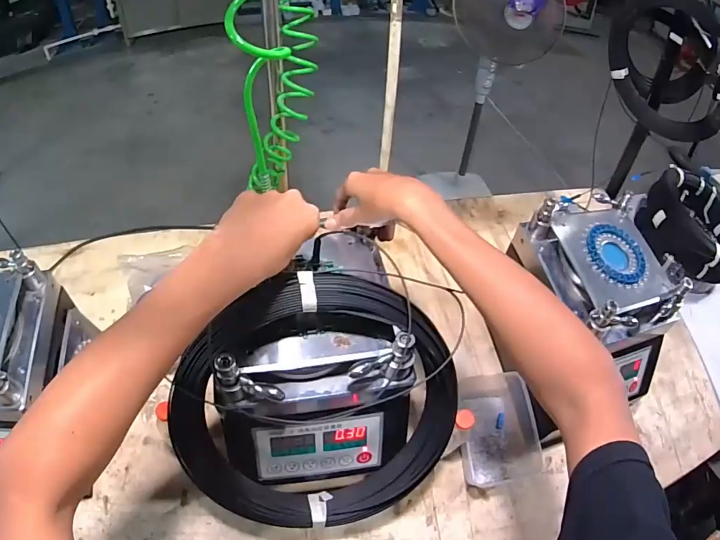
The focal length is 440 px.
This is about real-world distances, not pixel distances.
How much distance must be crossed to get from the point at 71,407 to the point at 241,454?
0.287 m

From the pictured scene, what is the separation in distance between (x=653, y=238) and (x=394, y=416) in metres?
0.871

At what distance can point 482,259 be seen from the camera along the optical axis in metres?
0.380

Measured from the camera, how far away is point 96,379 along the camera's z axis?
245mm

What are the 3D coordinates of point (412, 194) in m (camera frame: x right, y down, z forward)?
(0.054, -0.075, 0.437)

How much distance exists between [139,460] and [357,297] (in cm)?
45.2

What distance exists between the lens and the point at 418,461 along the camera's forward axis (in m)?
0.481

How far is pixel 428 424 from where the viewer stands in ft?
1.599

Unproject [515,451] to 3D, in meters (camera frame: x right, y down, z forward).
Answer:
(0.264, 0.288, 0.643)

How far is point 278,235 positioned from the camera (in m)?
0.367

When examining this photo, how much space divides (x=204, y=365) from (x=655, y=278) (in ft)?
1.986

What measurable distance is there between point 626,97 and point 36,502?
120.4 cm

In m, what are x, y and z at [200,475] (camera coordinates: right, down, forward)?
(-0.165, 0.227, 0.421)

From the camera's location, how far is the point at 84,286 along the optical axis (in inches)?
30.02

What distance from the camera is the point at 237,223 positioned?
35.9cm

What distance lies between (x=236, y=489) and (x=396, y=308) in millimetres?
274

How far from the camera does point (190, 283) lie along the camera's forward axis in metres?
0.311

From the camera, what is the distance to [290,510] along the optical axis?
462 millimetres
